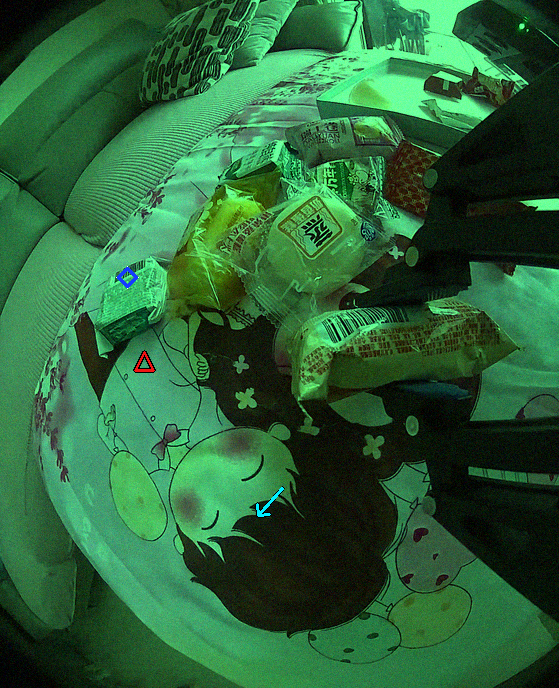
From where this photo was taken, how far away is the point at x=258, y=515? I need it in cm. 12.8 centimeters.
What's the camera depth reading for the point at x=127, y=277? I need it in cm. 16.9 centimeters.
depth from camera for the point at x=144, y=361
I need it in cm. 16.9 centimeters.
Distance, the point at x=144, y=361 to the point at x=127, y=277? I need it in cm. 6.7 centimeters.
